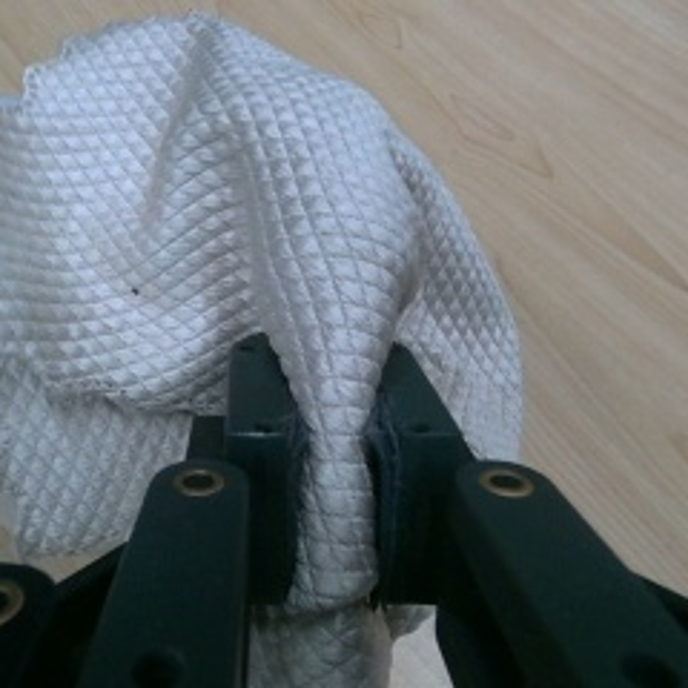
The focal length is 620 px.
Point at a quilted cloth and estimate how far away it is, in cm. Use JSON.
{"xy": [207, 204], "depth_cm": 9.9}
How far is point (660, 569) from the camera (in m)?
0.200
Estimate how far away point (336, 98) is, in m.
0.105
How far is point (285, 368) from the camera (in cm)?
9.2
